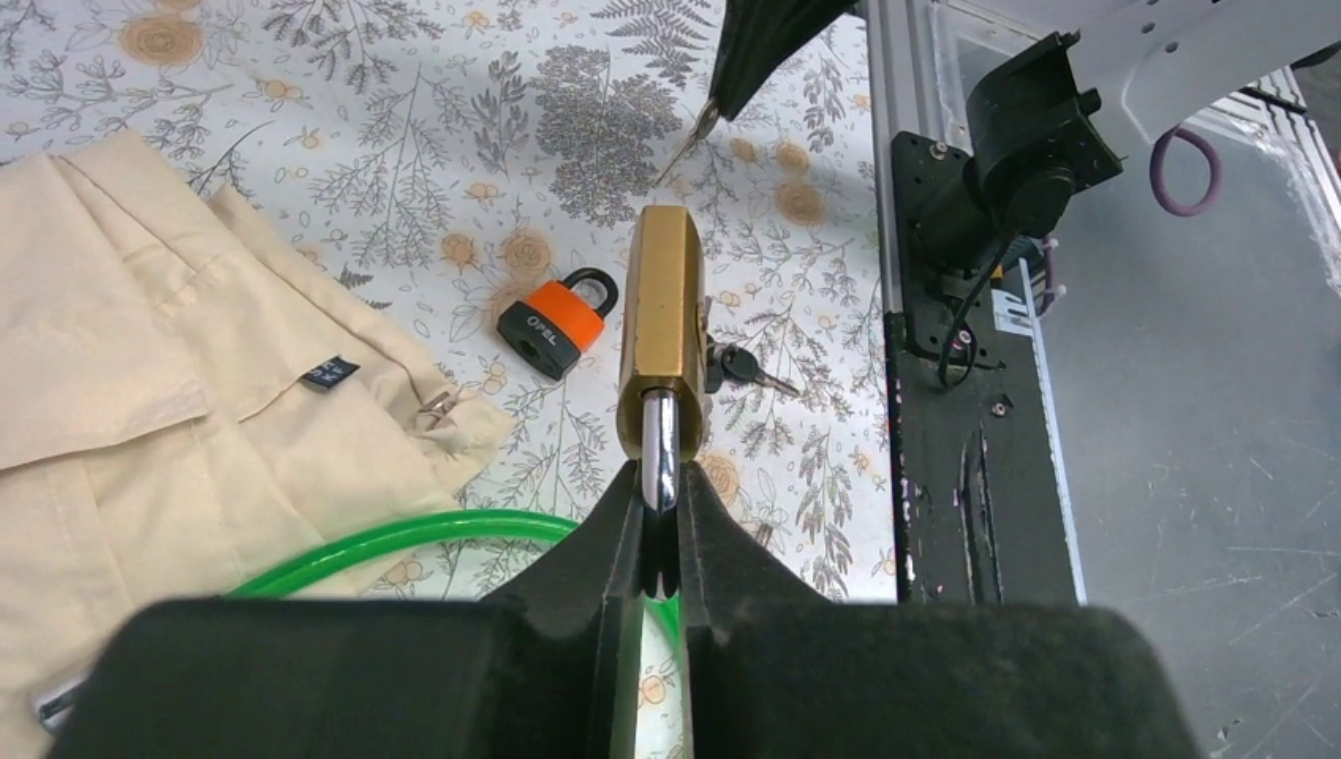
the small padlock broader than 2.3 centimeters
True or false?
true
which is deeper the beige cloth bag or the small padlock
the small padlock
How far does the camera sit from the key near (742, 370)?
41.0 centimeters
